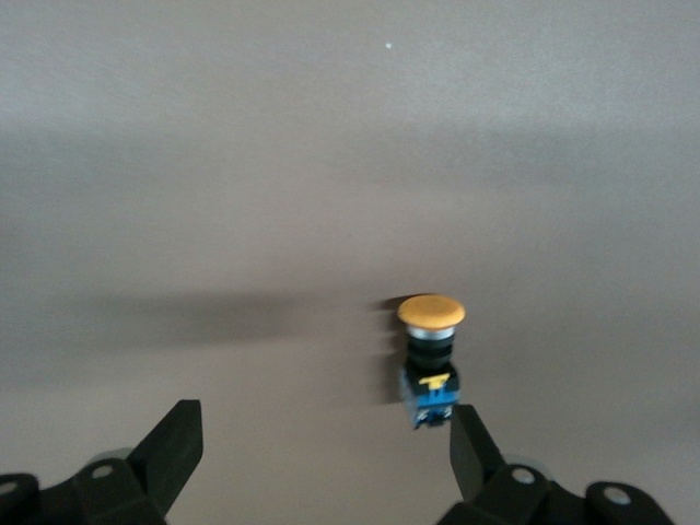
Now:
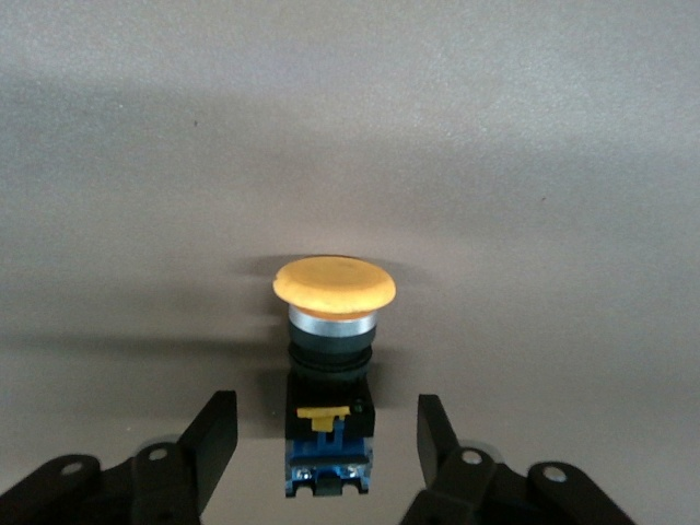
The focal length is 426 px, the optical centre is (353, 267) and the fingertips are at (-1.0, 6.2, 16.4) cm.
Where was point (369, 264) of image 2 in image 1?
[448, 299]
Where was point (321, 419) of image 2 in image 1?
[434, 382]
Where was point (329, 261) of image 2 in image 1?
[426, 299]
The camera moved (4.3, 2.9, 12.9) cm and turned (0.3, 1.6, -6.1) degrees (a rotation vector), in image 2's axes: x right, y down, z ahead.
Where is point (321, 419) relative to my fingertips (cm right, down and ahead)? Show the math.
Match in image 1: (434, 382)
Lens distortion: small
Corrected for the turn = (434, 382) rotated by (-0.3, -1.6, 6.1) degrees = (409, 391)
Disparity in x = 409 - 321 = 88 px
Pixels from centre = 409 - 353 = 56 px
Depth = (focal length * move right - pixels from centre * move ahead) / disparity = (426 * 4.3 - 56 * 12.9) / 88 = (1831.8 - 722.4) / 88 = 1109.4 / 88 = 12.6 cm
Right of the camera = (x - centre x) * depth / focal length = (321 - 353) * 12.6 / 426 = -0.9 cm
Down from the camera = (y - centre y) * depth / focal length = (419 - 267) * 12.6 / 426 = 4.5 cm
Offset = (right, down, depth) - fingertips = (-0.9, 4.5, 12.6) - (-1.0, 6.2, 16.4) = (0.1, -1.7, -3.8) cm
Between the fingers? no
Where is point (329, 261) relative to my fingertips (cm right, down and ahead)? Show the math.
Match in image 1: (426, 299)
Lens distortion: small
Corrected for the turn = (426, 299) rotated by (-0.3, -1.6, 6.1) degrees = (410, 308)
Disparity in x = 410 - 329 = 81 px
Pixels from centre = 410 - 353 = 57 px
Depth = (focal length * move right - pixels from centre * move ahead) / disparity = (426 * 4.3 - 57 * 12.9) / 81 = (1831.8 - 735.3) / 81 = 1096.5 / 81 = 13.5 cm
Right of the camera = (x - centre x) * depth / focal length = (329 - 353) * 13.5 / 426 = -0.8 cm
Down from the camera = (y - centre y) * depth / focal length = (261 - 267) * 13.5 / 426 = -0.2 cm
Offset = (right, down, depth) - fingertips = (-0.8, -0.2, 13.5) - (-1.0, 6.2, 16.4) = (0.2, -6.4, -2.9) cm
Between the fingers? no
